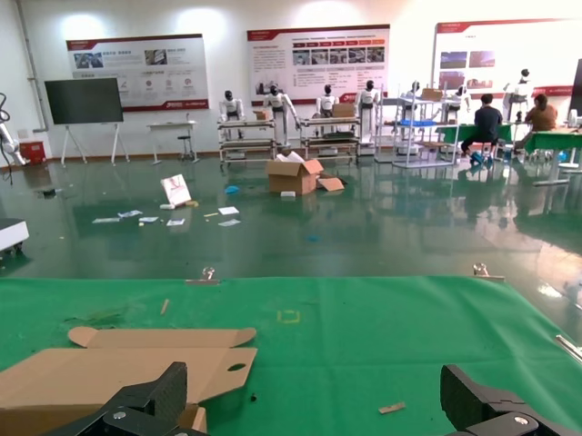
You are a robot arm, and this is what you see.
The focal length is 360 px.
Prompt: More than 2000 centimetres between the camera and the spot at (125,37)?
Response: no

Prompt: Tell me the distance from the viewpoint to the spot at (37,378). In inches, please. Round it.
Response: ~18 inches

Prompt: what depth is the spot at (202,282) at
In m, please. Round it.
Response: ~0.77 metres

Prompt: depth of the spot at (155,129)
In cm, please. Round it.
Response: ~743 centimetres

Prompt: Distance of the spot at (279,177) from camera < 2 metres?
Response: no

